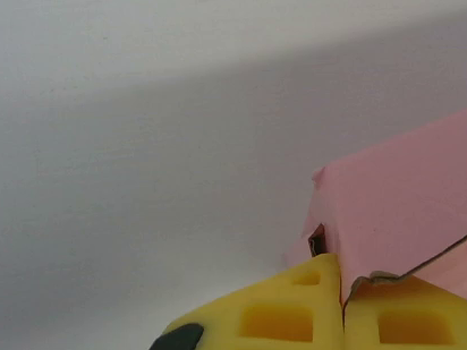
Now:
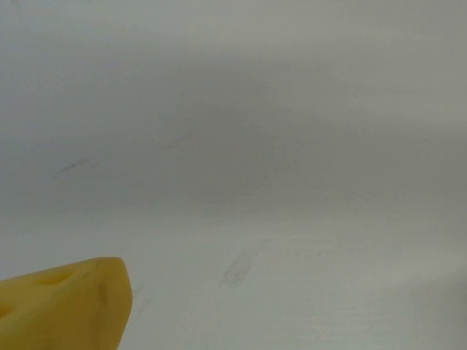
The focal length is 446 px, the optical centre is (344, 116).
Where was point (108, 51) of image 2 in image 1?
out of view
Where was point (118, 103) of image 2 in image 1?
out of view
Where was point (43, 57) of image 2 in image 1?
out of view
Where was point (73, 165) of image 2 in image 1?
out of view
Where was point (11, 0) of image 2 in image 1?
out of view
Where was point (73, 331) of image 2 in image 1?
on the gripper
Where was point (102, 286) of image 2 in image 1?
on the gripper
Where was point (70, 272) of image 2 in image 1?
on the gripper
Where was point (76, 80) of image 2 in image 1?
out of view
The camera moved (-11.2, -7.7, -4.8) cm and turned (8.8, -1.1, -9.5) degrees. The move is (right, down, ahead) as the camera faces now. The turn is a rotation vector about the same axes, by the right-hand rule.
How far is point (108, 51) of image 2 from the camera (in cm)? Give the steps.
In image 1: out of view, so can't triangulate
Depth by eye: about 25.9 cm
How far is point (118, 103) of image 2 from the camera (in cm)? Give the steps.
In image 1: out of view, so can't triangulate
Depth by eye: about 24.8 cm
